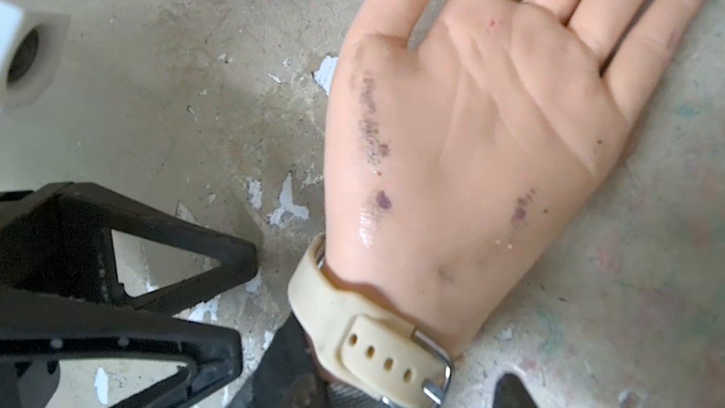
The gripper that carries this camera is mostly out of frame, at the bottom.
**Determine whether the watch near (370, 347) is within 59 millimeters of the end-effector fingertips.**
yes

